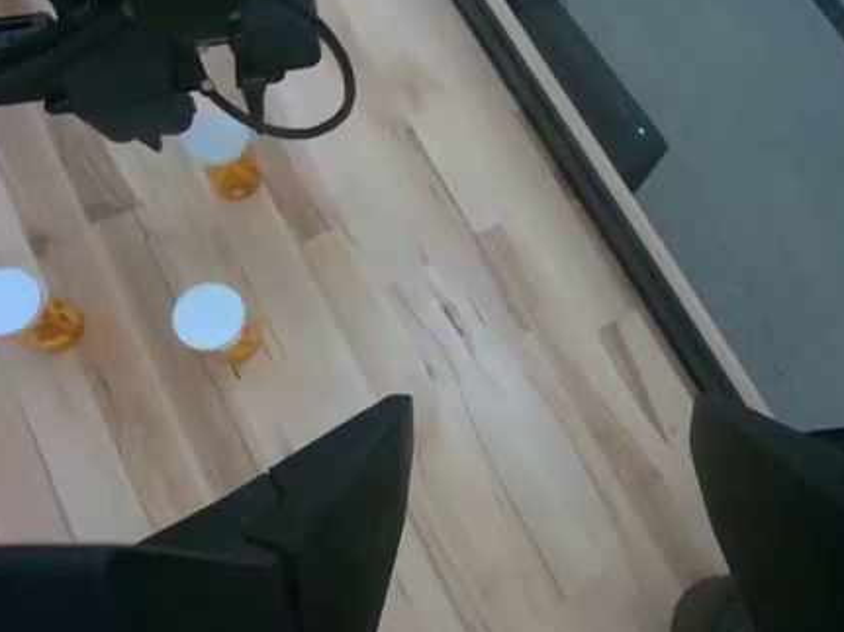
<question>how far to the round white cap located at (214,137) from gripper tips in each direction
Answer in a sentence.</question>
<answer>Move 20.7 cm left, 1.2 cm up and 36.4 cm forward.</answer>
